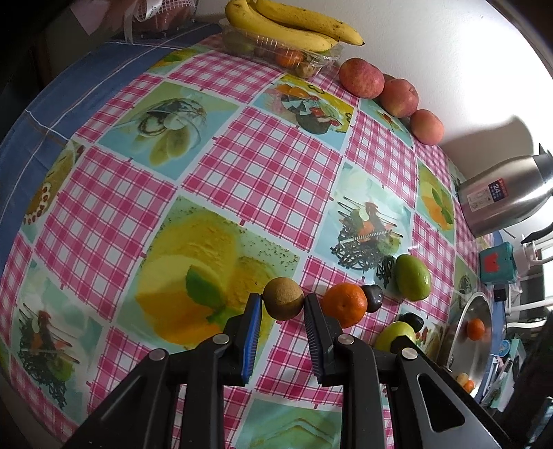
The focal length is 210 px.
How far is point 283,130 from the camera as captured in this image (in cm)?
20.7

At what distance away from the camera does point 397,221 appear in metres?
0.229

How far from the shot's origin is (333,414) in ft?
0.495

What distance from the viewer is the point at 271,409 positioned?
0.138 meters

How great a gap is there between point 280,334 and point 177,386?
0.348 feet

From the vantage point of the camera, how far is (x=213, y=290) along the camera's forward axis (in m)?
0.151

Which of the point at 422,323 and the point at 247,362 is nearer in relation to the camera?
the point at 247,362

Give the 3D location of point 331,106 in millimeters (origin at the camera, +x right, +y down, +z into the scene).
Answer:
(71, -189, 244)

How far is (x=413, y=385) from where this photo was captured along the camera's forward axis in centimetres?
4.7

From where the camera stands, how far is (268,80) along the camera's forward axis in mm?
222

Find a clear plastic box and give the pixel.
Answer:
(276, 48)

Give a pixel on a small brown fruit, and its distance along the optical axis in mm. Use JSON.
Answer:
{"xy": [283, 298], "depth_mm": 117}

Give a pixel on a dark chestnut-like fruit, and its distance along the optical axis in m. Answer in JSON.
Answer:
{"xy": [373, 298], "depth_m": 0.171}

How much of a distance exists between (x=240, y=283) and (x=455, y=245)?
0.344m

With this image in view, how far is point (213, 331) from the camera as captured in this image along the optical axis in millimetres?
143

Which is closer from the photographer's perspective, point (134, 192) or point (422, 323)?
point (134, 192)

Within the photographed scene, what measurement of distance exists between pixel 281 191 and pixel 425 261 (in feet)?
0.675

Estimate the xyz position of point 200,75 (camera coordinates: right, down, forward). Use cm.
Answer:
(-10.2, -21.5, 19.4)

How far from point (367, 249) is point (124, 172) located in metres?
0.246

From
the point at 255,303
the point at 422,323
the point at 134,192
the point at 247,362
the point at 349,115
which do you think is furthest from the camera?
the point at 349,115
